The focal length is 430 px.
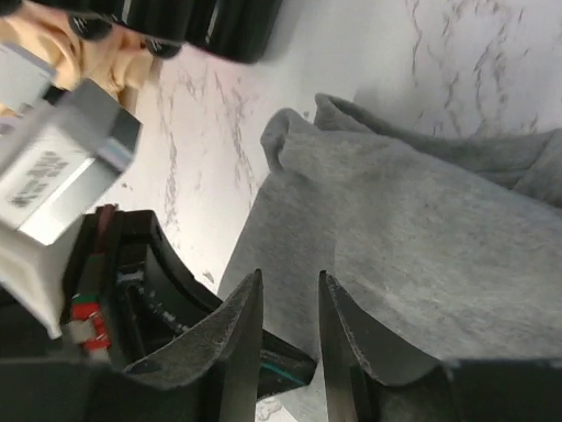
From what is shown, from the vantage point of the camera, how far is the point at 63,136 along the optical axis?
0.399 feet

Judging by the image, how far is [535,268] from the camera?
181 mm

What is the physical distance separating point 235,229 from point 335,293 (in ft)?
0.799

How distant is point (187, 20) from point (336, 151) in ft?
0.411

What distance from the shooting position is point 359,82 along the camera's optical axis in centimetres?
27.1

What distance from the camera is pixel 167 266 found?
0.599 feet

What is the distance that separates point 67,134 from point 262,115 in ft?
0.724

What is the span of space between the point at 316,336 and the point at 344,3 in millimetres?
209

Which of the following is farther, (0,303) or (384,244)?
(384,244)

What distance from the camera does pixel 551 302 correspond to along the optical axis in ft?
0.597

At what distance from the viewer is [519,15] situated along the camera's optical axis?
20.6cm

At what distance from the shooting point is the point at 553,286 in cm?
17.9

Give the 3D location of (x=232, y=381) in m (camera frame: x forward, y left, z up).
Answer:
(0.079, 0.009, -0.032)

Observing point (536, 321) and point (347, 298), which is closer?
point (347, 298)

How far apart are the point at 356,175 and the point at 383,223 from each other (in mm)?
31

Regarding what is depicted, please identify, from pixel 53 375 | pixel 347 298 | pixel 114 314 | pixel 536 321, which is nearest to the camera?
pixel 53 375

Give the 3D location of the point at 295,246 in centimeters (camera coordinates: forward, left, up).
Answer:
(27.5, -1.0, -2.3)

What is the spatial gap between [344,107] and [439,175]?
0.280 feet

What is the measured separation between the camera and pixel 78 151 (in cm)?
12.4

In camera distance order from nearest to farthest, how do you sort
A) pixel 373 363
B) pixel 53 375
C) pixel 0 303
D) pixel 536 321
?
pixel 53 375
pixel 373 363
pixel 0 303
pixel 536 321

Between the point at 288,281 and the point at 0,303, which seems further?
the point at 288,281

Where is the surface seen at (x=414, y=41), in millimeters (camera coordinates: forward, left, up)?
(245, -76, 97)

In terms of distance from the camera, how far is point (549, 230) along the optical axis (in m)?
0.176
